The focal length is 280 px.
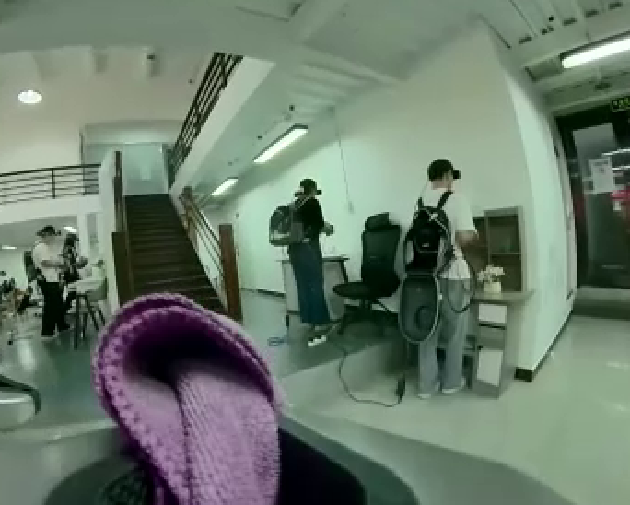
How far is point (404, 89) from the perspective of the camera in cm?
257.5

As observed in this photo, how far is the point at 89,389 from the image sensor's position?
142.0 cm

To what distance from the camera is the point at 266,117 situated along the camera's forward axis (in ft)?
9.918

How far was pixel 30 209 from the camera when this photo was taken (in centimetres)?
407.4

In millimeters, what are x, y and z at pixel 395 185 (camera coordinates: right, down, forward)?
(816, -671, 2839)

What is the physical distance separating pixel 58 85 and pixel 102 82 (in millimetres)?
1087

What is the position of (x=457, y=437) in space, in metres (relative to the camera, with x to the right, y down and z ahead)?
(0.910, 1.062, 1.454)

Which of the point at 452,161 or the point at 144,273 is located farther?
the point at 144,273

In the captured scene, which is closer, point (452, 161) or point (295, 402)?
point (295, 402)

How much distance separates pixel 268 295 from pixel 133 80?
6.222 metres

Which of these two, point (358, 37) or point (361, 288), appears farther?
point (361, 288)

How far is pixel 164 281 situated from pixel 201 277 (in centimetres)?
57.6

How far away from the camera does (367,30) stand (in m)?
2.018

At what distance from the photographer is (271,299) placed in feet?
15.703

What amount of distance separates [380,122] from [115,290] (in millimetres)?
3455

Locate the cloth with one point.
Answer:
[192, 500]

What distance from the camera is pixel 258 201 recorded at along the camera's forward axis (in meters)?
5.184

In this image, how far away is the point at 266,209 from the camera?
5001mm
